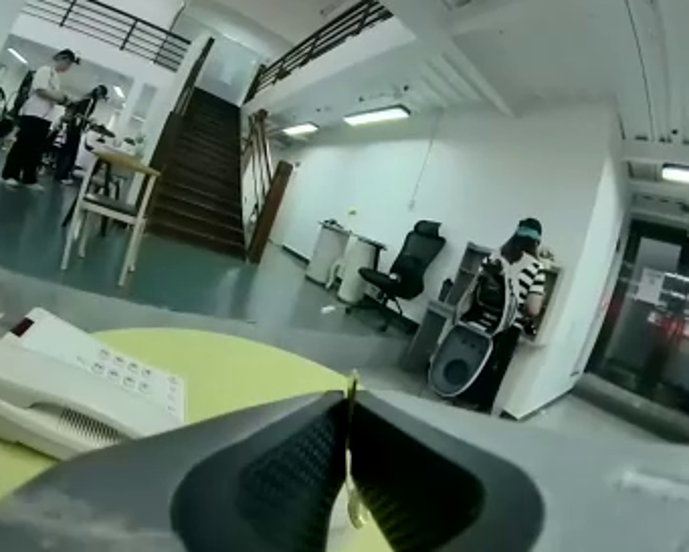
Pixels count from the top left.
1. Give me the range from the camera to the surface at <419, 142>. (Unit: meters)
3.270 meters.
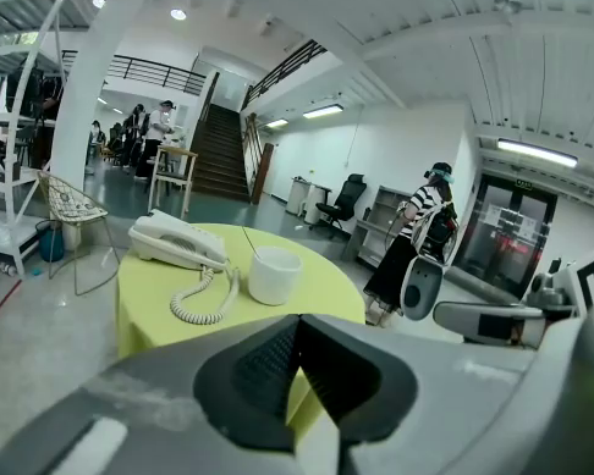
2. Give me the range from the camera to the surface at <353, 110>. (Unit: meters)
2.972 meters.
